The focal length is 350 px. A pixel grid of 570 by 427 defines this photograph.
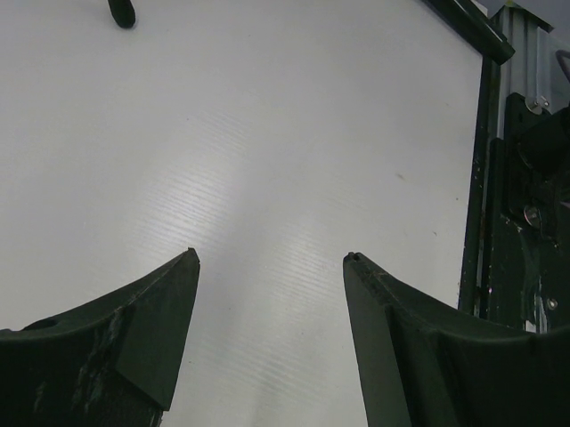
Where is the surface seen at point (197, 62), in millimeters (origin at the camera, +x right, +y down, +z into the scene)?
(-85, -147, 328)

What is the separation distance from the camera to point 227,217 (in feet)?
0.929

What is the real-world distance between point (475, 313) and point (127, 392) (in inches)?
13.30

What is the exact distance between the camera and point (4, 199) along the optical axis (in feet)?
0.774

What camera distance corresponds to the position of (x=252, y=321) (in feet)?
0.853

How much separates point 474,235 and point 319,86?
229 millimetres

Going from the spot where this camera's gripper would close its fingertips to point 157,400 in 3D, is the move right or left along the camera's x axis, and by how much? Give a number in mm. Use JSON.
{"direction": "left", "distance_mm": 32}

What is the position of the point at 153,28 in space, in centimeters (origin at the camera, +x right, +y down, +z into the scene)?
(-12.6, -17.9, 32.6)

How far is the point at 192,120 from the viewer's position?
0.305 meters

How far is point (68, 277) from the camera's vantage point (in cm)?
23.2

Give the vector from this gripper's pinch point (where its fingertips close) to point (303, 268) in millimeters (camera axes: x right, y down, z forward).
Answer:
(20, 23, 139)

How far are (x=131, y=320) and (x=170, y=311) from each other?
0.029m

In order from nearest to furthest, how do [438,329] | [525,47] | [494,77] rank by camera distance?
[438,329]
[494,77]
[525,47]

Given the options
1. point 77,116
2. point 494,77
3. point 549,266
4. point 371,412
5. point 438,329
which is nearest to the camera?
point 438,329

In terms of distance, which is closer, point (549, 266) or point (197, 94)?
point (197, 94)

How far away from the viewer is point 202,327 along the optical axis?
0.812 feet

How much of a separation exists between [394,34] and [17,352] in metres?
0.500

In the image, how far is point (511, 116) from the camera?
451mm

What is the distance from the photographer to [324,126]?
0.350 m

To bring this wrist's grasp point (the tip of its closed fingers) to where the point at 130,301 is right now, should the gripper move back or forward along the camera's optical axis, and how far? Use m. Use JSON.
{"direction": "back", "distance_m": 0.058}

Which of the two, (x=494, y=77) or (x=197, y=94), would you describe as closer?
(x=197, y=94)

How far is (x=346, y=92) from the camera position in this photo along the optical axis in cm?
37.7

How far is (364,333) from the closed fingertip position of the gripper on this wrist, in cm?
5.0

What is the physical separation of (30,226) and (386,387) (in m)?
0.250

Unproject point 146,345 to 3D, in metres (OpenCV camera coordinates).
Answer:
(-0.039, 0.035, 0.095)

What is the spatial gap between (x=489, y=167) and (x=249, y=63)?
0.305 meters
